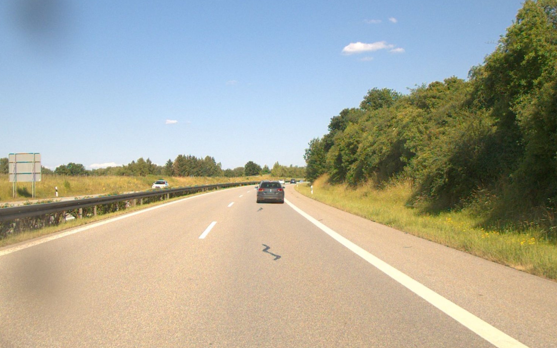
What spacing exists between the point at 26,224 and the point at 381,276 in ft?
36.7

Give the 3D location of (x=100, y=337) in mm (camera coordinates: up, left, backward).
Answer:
(-1508, 1721, -5729)

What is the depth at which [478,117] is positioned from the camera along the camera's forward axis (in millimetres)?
30421

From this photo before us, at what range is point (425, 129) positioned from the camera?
3891 centimetres

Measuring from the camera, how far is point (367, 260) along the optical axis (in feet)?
38.3

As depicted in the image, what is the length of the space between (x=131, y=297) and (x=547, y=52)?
16.7 metres

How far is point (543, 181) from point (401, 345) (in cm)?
1531

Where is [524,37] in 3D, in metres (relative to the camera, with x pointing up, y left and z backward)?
(4.15, -7.86, -19.45)

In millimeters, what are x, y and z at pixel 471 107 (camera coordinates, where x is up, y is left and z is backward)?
(3464, -10591, -33227)

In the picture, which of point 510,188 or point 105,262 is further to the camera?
point 510,188

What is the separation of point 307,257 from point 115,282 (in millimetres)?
4364

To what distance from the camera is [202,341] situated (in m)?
5.69

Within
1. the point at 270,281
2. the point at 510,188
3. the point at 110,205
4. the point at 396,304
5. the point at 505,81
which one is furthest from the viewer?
the point at 110,205

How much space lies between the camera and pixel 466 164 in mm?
25318

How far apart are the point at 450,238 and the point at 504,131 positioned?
12503 millimetres

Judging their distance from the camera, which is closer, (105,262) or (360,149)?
(105,262)

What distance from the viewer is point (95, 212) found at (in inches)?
936

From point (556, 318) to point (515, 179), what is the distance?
665 inches

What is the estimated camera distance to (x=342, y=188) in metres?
60.3

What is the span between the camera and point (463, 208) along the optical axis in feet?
82.5

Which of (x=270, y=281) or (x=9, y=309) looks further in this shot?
(x=270, y=281)

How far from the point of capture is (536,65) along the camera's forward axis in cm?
2034

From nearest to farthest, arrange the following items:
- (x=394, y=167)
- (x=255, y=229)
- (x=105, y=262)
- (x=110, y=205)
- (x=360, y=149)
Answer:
(x=105, y=262)
(x=255, y=229)
(x=110, y=205)
(x=394, y=167)
(x=360, y=149)
